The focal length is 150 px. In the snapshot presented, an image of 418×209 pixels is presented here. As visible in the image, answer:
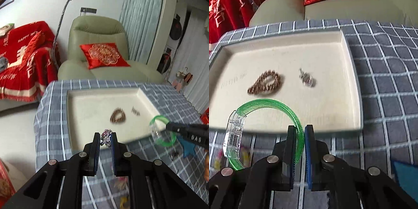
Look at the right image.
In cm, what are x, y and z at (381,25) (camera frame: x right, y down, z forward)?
(18.7, -20.4, 32.5)

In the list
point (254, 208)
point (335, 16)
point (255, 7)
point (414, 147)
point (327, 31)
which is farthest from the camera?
point (255, 7)

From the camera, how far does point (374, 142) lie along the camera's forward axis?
0.19 m

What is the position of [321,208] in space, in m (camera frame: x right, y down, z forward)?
(0.013, 0.132, 0.153)

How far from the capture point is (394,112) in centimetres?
20.9

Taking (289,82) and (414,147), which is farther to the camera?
(289,82)

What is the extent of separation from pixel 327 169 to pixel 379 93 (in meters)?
0.19

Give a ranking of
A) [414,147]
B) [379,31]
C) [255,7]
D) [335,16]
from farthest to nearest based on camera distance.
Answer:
[255,7], [335,16], [379,31], [414,147]

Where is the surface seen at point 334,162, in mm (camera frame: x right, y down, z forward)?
(12, 33, 79)

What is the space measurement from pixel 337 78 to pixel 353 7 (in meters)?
0.53

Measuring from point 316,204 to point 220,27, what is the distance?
899mm

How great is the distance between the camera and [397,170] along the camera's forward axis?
0.17 m

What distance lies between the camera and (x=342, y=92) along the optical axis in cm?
23.4

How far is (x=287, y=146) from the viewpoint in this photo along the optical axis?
8.8 cm

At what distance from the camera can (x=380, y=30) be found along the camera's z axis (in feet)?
1.02

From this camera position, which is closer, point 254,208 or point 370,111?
point 254,208

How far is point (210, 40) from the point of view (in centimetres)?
72.2

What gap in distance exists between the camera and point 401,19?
1.650ft

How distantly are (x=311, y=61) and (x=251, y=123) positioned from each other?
0.518 feet

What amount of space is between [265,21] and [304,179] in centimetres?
58.8

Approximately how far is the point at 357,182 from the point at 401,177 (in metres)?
0.15

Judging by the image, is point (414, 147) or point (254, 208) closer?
point (254, 208)

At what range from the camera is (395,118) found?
0.669ft
